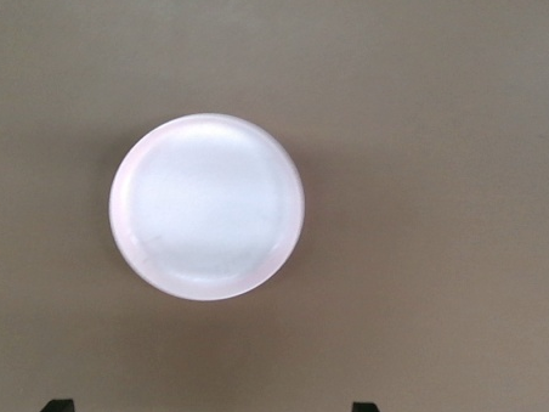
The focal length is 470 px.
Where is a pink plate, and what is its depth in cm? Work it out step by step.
Pixel: (207, 207)
Endpoints: (108, 207), (304, 207)
Apparent size = 304 - 108 = 196 px
Actual size ≈ 18.7 cm
Distance = focal length × actual size / apparent size = 470 × 18.7 / 196 = 44.8 cm
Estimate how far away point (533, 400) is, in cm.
58.5
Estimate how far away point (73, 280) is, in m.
0.486
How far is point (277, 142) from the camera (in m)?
0.457
